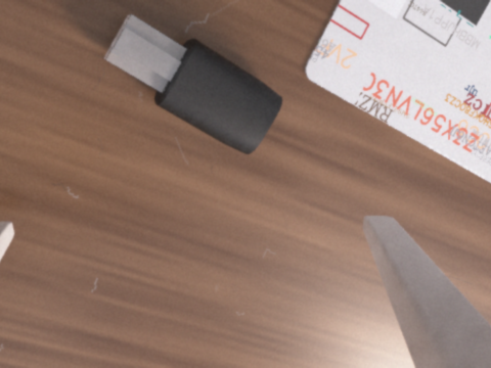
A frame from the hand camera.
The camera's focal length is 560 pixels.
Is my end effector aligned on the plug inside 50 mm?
Yes

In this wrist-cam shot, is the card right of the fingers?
Yes

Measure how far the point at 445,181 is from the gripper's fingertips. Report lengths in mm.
85 mm

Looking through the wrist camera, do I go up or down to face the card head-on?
Up

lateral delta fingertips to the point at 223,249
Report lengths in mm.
Right by 8 mm

